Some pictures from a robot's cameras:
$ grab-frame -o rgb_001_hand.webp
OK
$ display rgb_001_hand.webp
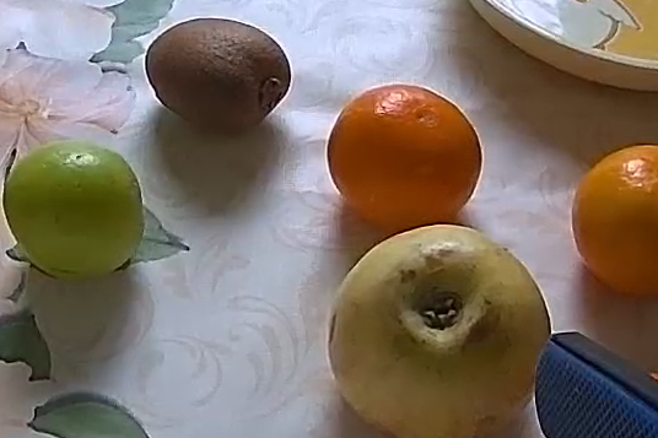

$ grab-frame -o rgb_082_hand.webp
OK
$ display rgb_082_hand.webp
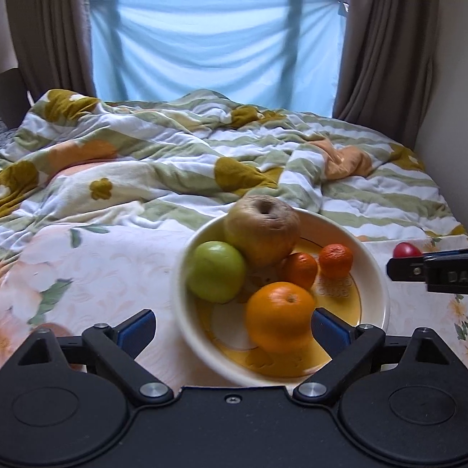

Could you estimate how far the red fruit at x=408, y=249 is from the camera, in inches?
About 7.4 in.
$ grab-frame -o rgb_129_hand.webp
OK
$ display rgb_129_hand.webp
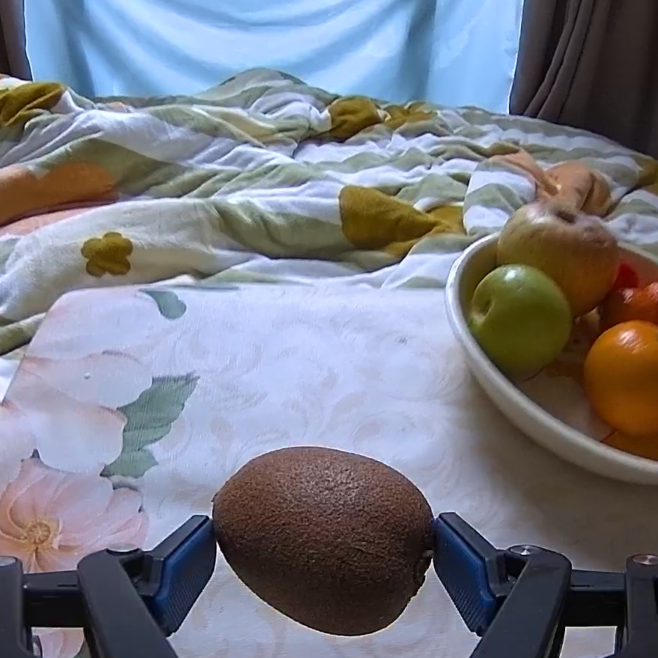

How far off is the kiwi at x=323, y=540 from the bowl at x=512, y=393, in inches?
About 5.3 in.
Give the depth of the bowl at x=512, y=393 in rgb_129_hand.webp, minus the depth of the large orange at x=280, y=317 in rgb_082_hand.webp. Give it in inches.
1.6 in.
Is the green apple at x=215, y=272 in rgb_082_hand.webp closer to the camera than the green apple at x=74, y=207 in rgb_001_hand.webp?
Yes.
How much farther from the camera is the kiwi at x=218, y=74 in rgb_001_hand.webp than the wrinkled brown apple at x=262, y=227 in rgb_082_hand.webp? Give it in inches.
5.5 in.
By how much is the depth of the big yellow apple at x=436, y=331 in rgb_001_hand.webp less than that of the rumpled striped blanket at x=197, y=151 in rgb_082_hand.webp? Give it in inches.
17.0 in.
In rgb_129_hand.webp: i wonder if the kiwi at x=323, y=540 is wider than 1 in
Yes.
